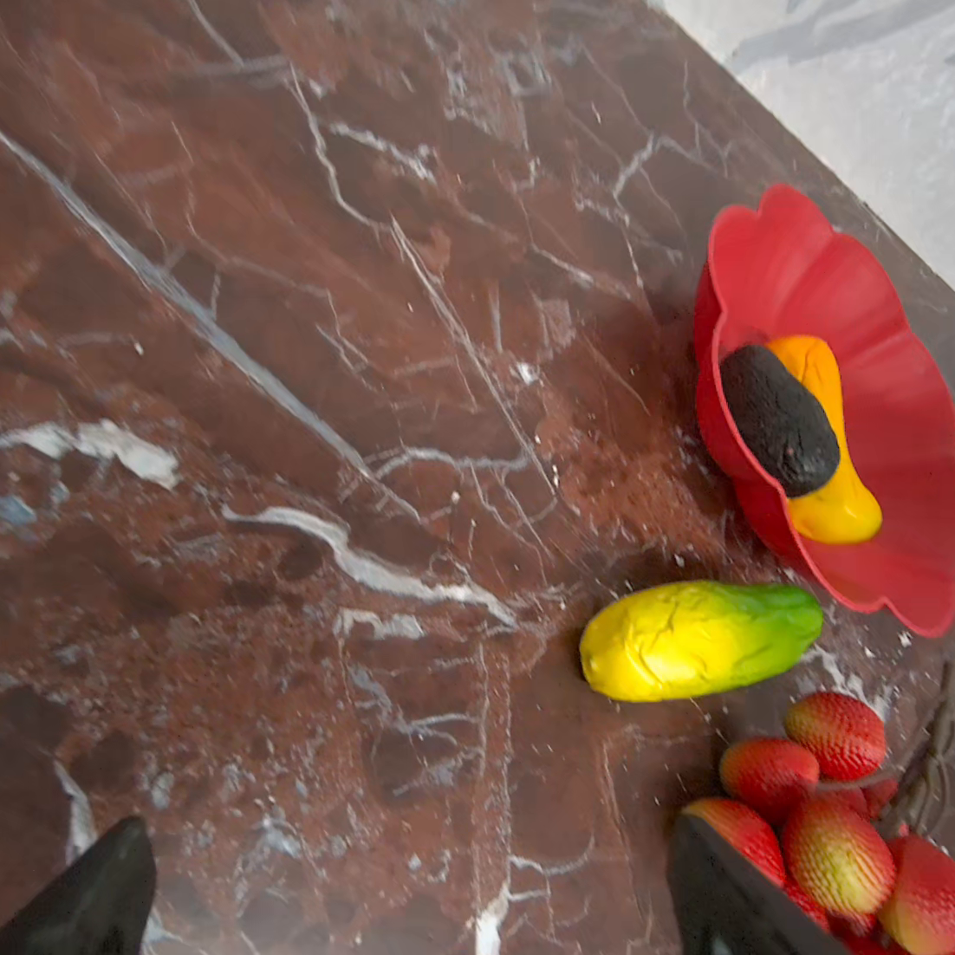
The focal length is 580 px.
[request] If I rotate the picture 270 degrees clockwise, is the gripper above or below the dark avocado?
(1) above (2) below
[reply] 2
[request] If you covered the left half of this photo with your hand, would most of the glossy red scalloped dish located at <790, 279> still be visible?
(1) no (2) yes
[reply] 2
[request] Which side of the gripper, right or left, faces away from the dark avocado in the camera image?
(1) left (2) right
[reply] 1
